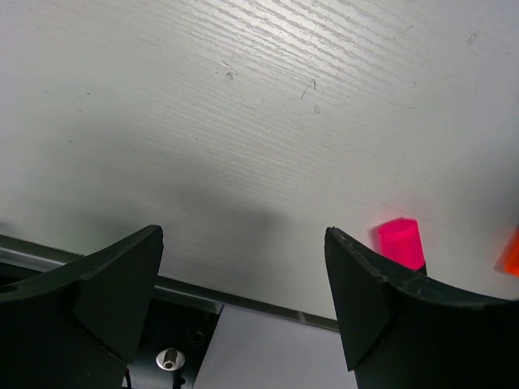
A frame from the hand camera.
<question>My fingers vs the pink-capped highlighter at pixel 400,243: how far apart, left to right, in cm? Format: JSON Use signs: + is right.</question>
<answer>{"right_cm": 10.0}</answer>
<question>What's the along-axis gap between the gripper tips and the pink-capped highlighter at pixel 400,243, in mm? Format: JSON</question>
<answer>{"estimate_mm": 25}</answer>
